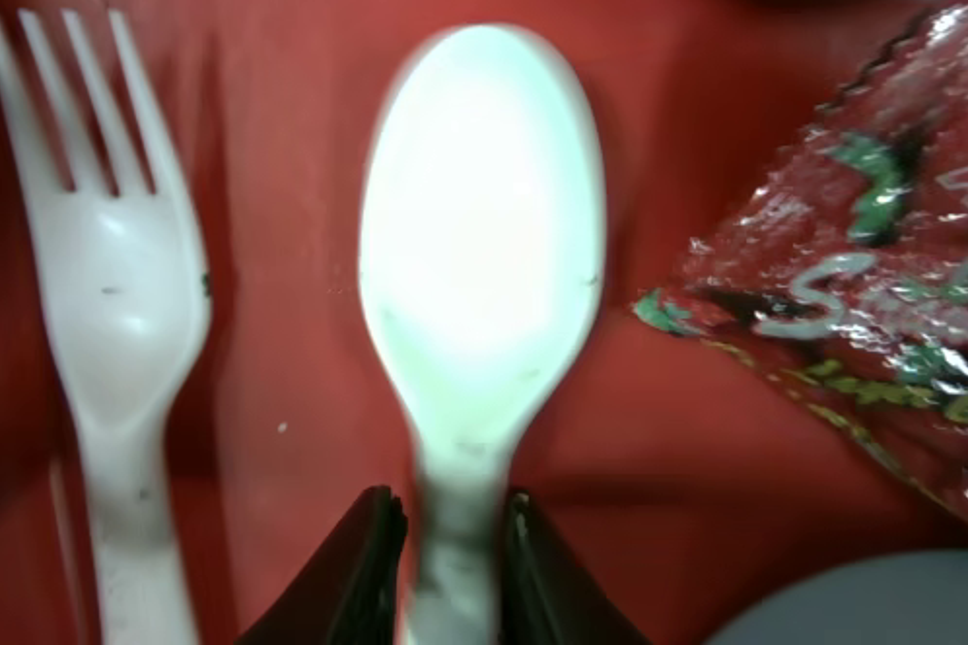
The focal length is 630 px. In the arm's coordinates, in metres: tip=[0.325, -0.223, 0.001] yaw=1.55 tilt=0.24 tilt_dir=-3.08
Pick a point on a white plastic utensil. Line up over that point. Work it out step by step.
White plastic utensil: at (115, 243)
Going straight down, the gripper lands at: (446, 503)
Gap right in the image ≈ -0.048 m
Gap up in the image ≈ 0.040 m
Image right, in the arm's axes = (cos(yaw), sin(yaw)) = (cos(1.55), sin(1.55)) = (0.021, 1.000)
Image up, in the arm's axes = (-sin(yaw), cos(yaw)) = (-1.000, 0.021)
Move = gap right * image right + gap up * image up = -0.048 * (0.021, 1.000) + 0.040 * (-1.000, 0.021) = (-0.041, -0.047) m
New position = tip + move = (0.325, -0.223) + (-0.041, -0.047) = (0.284, -0.270) m
Length of the move = sqrt((-0.041)^2 + (-0.047)^2) = 0.062 m
Lined up before moving (within 0.02 m)? 0.062 >= 0.02, so no
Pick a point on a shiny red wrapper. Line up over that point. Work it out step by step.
Shiny red wrapper: at (875, 284)
Going straight down, the gripper lands at: (446, 503)
Gap right in the image ≈ 0.056 m
Gap up in the image ≈ 0.037 m
Image right, in the arm's axes = (cos(yaw), sin(yaw)) = (cos(1.55), sin(1.55)) = (0.021, 1.000)
Image up, in the arm's axes = (-sin(yaw), cos(yaw)) = (-1.000, 0.021)
Move = gap right * image right + gap up * image up = 0.056 * (0.021, 1.000) + 0.037 * (-1.000, 0.021) = (-0.036, 0.057) m
New position = tip + move = (0.325, -0.223) + (-0.036, 0.057) = (0.289, -0.166) m
Length of the move = sqrt((-0.036)^2 + 0.057^2) = 0.067 m
Lined up before moving (within 0.02 m)? 0.067 >= 0.02, so no
